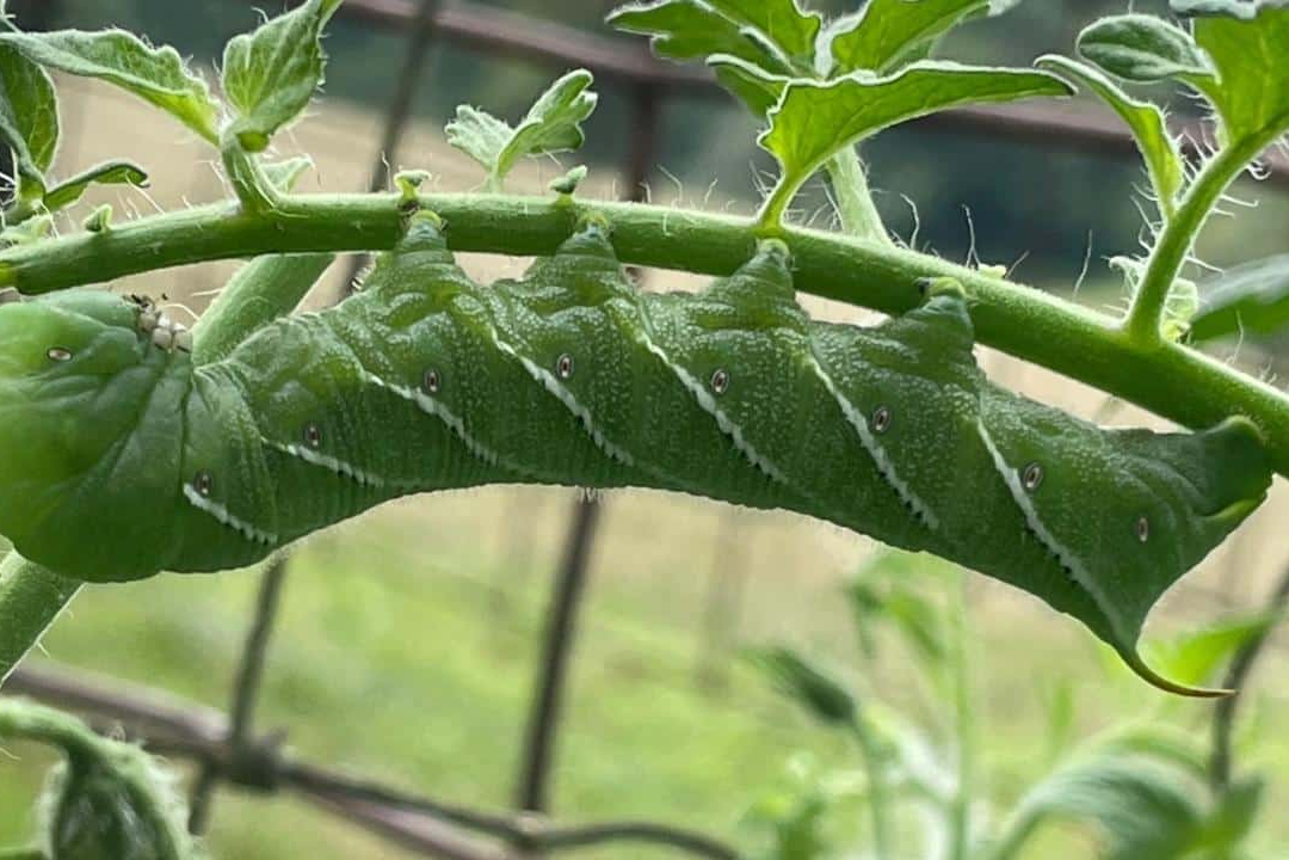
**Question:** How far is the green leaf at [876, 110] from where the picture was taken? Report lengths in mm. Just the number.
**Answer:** 125

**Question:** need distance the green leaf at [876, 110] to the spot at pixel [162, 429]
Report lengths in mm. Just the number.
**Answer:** 54

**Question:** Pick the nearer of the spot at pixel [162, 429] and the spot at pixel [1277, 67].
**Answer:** spot at pixel [1277, 67]

